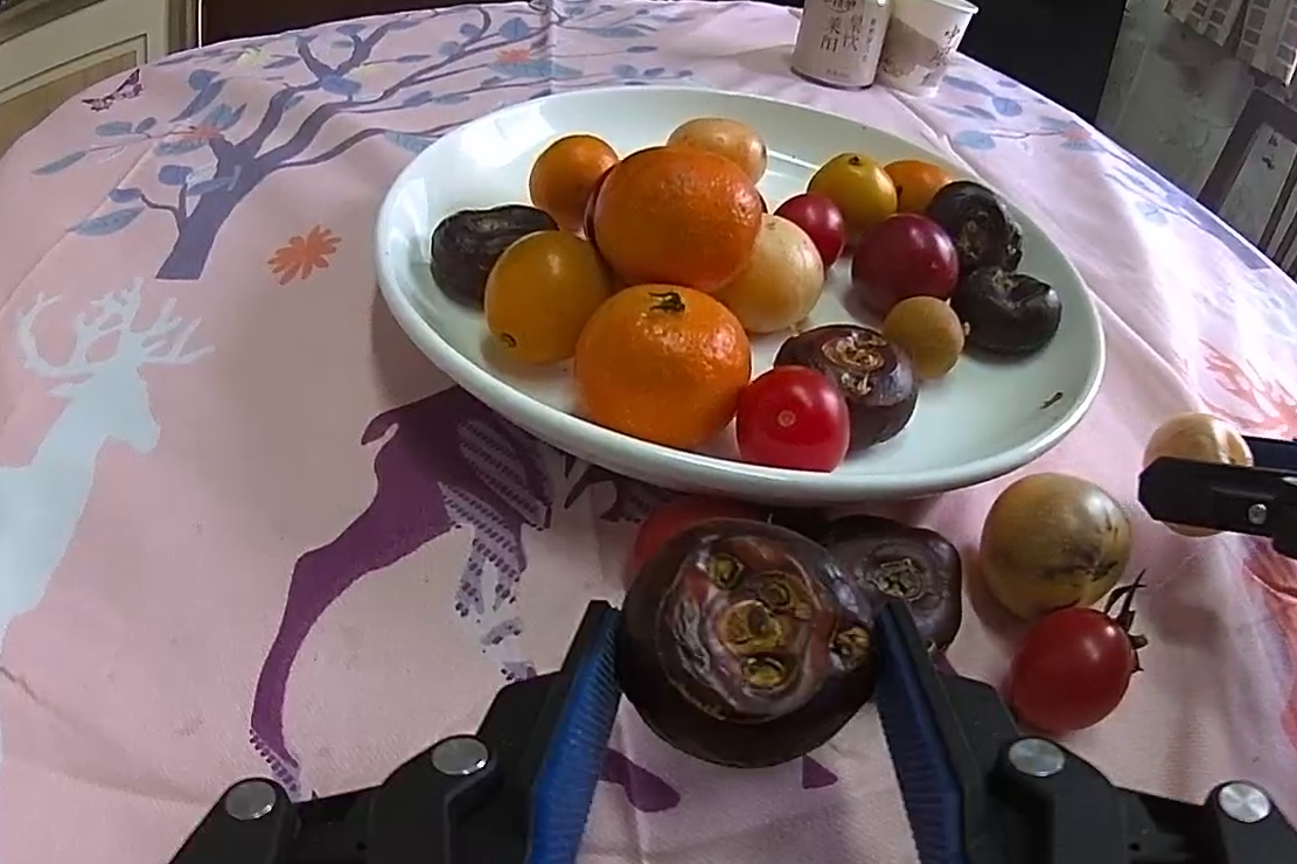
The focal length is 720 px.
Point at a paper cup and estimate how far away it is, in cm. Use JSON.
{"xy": [927, 26], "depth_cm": 46.4}
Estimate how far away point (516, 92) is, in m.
0.39
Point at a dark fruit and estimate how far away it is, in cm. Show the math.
Position in the image: (745, 632)
Opposite edges: (619, 643), (872, 643)
Span in pixels = 872 − 619 = 253 px
True span ≈ 3.9 cm
Distance = focal length × true span ÷ span in pixels = 720 × 3.9 ÷ 253 = 11.1 cm
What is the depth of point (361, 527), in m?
0.16
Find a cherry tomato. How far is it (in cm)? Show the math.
Position in the image: (790, 416)
Opposite edges: (737, 409), (849, 425)
Span in pixels = √((849 − 737)² + (425 − 409)²) = 113 px
True span ≈ 2.7 cm
Distance = focal length × true span ÷ span in pixels = 720 × 2.7 ÷ 113 = 17.2 cm
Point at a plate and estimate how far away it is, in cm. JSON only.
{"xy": [985, 420], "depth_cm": 22.1}
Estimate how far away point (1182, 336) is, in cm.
30.7
